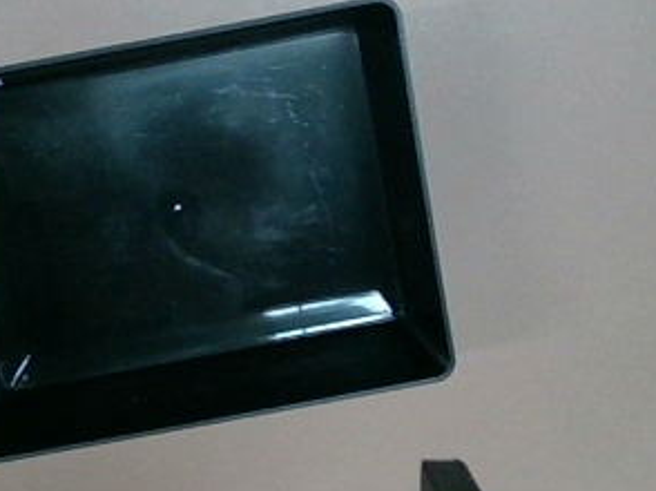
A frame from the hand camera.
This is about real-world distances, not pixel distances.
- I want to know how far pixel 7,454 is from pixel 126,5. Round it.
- 0.30 metres
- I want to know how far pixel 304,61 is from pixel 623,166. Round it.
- 0.24 metres
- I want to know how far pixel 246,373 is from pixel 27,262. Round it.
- 0.18 metres
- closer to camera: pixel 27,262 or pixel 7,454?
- Pixel 7,454
